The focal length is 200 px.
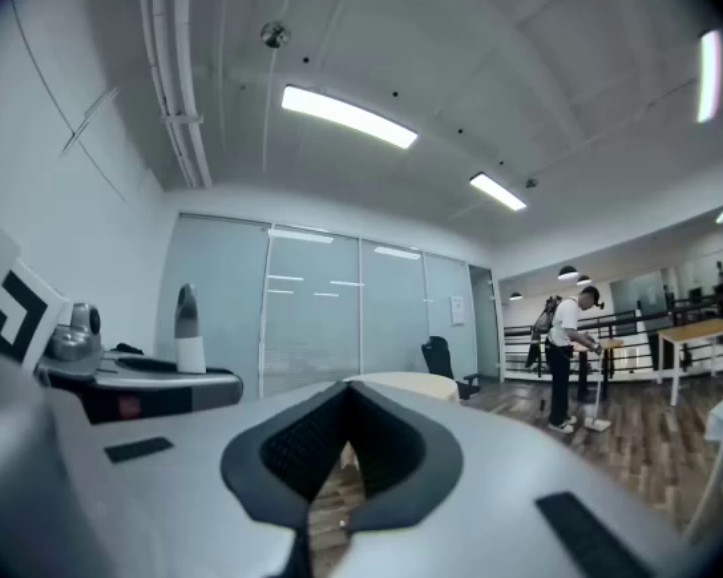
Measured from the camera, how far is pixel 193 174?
1.518 metres

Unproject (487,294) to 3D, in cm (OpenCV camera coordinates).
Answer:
(255.0, 12.2, 373.5)

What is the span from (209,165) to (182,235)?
3.112 feet

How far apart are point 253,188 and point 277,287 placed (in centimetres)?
123.3

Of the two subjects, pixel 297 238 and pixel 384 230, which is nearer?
pixel 297 238

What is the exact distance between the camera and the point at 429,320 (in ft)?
9.117

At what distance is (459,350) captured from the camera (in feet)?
9.753

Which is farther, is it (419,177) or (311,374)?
(419,177)

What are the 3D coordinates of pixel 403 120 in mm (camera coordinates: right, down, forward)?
(543, -2081, 2009)

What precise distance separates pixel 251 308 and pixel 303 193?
4.943ft

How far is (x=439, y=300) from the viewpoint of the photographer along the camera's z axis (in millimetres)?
2929

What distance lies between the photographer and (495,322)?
12.018 ft

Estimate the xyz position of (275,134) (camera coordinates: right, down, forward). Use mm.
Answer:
(-1053, -1923, 1984)

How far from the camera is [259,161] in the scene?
2060mm

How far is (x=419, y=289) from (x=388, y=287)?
1.711 ft

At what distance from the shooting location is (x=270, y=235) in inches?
79.03

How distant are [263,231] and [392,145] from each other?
6.621ft

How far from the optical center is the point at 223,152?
1.857 meters

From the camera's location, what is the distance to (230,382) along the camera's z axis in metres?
0.117

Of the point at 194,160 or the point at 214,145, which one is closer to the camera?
the point at 194,160

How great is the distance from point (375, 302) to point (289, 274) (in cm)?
106.5

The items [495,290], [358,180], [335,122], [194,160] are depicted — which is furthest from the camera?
[495,290]

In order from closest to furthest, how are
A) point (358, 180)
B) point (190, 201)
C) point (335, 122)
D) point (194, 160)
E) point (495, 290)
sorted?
point (194, 160), point (190, 201), point (335, 122), point (358, 180), point (495, 290)
